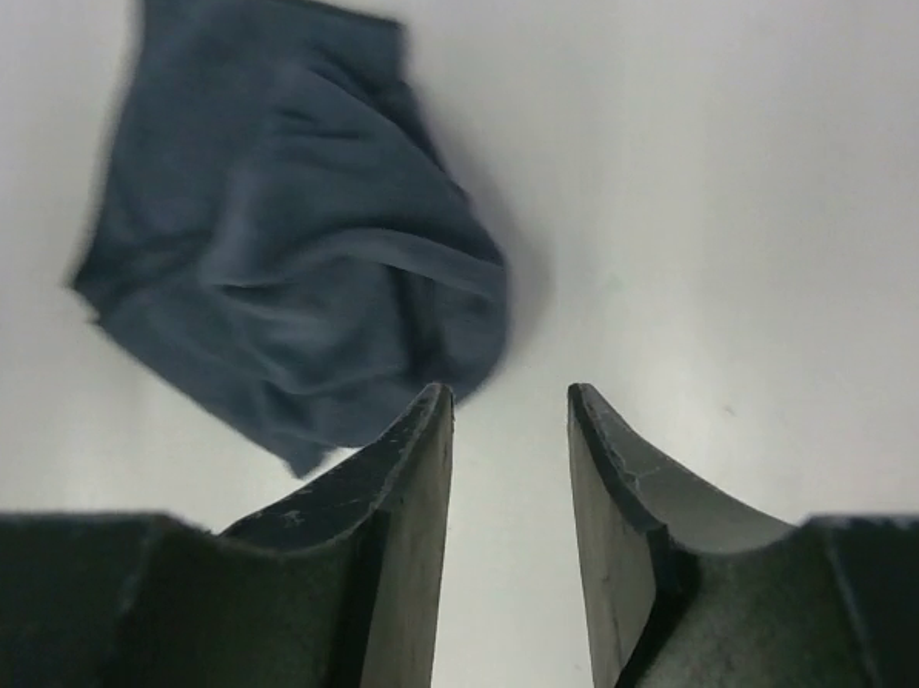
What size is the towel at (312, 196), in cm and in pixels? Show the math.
Actual size ≈ 22.3 cm
Opposite edges: (260, 444), (352, 12)
Size in the image = √((352 − 260)² + (444 − 12)²) = 442 px
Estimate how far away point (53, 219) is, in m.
0.362
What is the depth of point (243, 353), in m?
0.333
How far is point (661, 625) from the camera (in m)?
0.063
